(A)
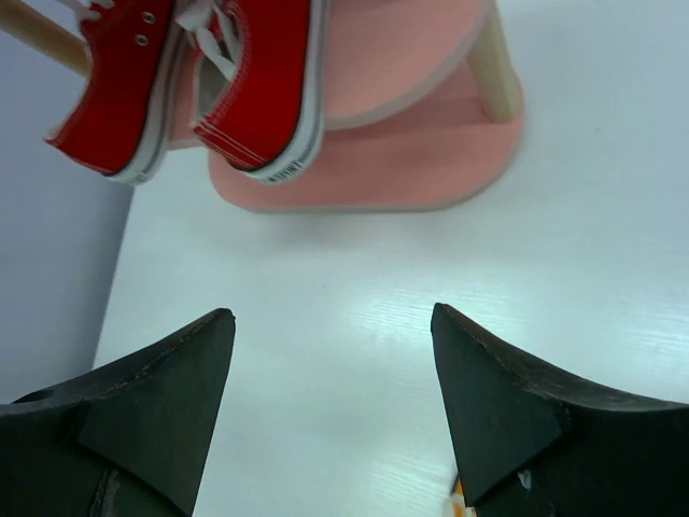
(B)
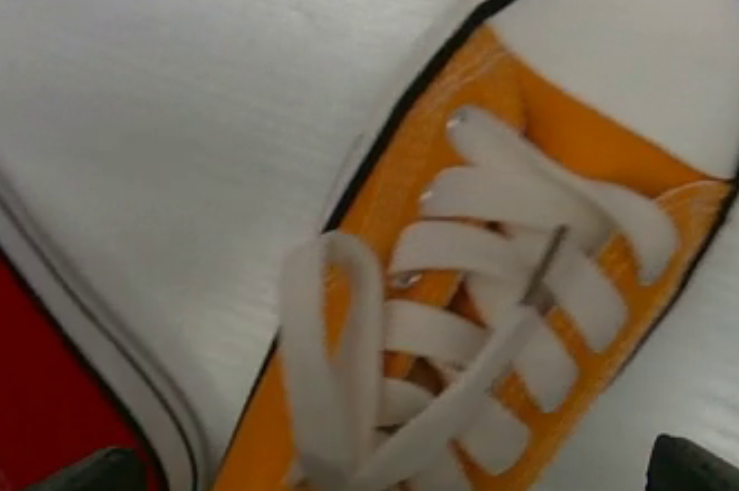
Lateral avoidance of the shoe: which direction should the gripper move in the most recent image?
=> Left.
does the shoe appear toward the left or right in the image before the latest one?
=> Left.
